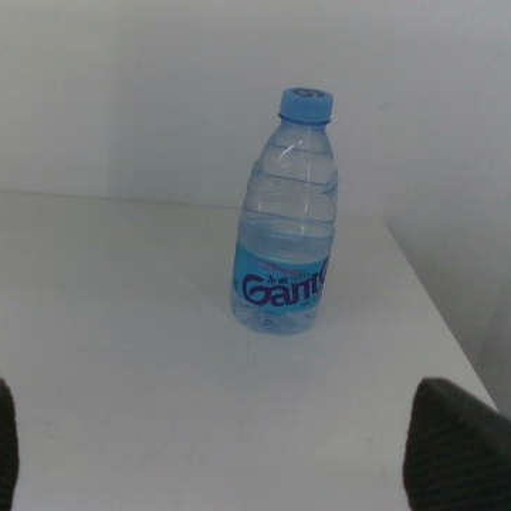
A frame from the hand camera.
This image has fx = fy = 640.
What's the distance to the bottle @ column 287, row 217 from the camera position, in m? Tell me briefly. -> The depth is 0.407 metres.
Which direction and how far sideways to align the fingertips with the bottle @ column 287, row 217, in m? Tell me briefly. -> Roughly 0.063 metres right.
